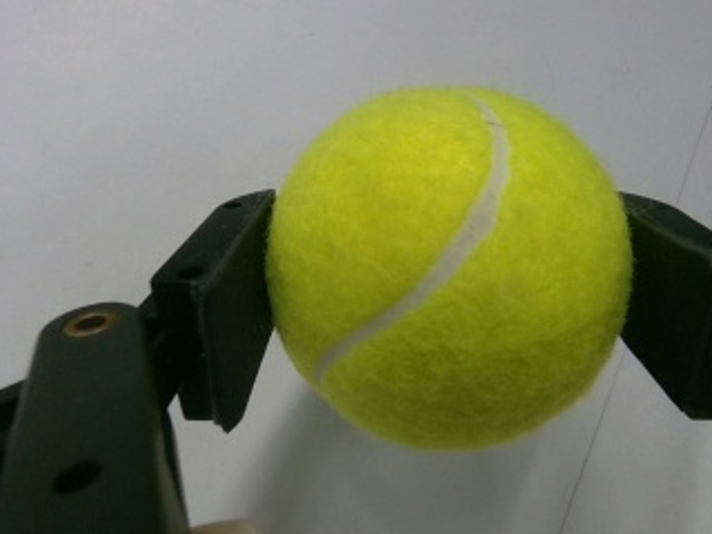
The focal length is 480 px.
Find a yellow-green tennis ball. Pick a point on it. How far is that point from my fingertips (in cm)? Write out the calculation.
Where the fingertips would meet: pixel (430, 246), depth: about 10.8 cm
Yellow-green tennis ball: pixel (450, 254), depth: about 7.1 cm
Forward = object depth - fingertip depth = 7.1 - 10.8 = -3.7 cm
Right of the fingertips: about 0.1 cm
Down from the fingertips: about 0.3 cm
Total distance = sqrt(forward^2 + right^2 + down^2) = sqrt((-3.7)^2 + 0.1^2 + 0.3^2) = 3.7 cm
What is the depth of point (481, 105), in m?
0.082
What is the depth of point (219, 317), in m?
0.077
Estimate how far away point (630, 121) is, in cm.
22.1
